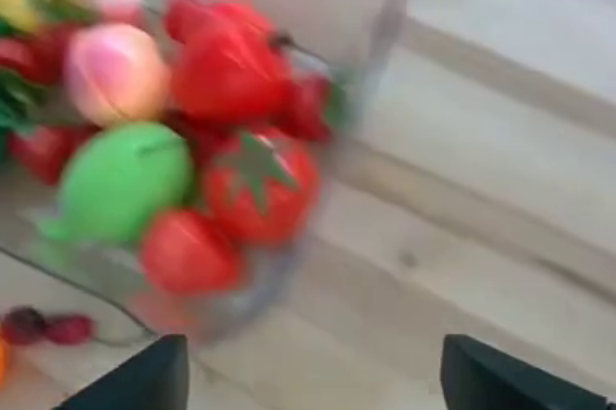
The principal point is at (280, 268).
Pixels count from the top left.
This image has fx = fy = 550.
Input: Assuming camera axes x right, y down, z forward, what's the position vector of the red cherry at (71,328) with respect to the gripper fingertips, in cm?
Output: (-11.8, 1.4, 17.8)
